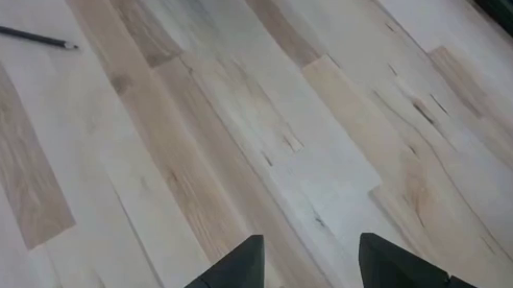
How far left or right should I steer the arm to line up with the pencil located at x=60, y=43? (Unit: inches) 9.9 in left
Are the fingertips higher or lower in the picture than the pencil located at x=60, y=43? lower
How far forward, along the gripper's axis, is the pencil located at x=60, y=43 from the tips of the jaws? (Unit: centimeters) 30.5 cm
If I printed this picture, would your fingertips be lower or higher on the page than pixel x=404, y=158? lower
